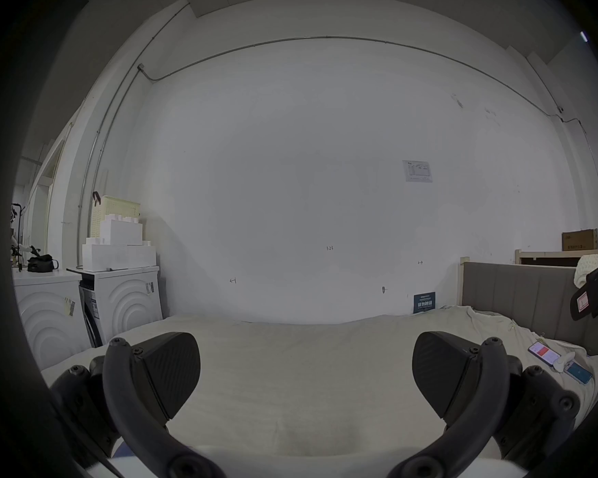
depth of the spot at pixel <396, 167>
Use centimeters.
Around 116.7 centimeters.
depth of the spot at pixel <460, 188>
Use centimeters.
Around 110.1 centimeters.
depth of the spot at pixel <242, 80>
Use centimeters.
Around 135.0 centimeters.
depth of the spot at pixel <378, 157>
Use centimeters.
Around 118.3 centimeters.
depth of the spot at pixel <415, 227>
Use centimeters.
Around 113.3 centimeters.
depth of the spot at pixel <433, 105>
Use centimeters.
Around 114.9 centimeters.
